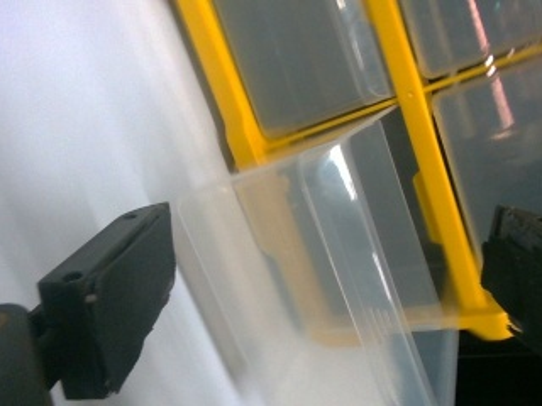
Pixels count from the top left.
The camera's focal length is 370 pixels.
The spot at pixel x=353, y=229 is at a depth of 11 centimeters.
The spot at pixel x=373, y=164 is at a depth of 18 centimeters.
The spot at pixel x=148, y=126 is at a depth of 19 centimeters.
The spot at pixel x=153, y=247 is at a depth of 7 centimeters.
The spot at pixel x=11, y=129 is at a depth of 13 centimeters.
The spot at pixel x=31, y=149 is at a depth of 14 centimeters.
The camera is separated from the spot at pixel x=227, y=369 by 19 centimeters.
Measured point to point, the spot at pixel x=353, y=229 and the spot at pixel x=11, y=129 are 12 centimeters apart.
